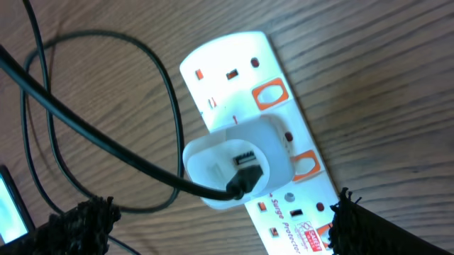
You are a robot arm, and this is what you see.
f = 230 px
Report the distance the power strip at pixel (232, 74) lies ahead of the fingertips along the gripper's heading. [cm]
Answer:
8.7 centimeters
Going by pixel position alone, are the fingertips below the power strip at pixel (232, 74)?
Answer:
yes
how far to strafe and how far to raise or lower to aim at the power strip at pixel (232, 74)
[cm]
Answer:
0.5 centimeters right and 3.8 centimeters up
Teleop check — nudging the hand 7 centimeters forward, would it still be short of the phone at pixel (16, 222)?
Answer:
yes
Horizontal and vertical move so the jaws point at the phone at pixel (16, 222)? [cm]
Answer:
29.4 centimeters left and 18.6 centimeters down
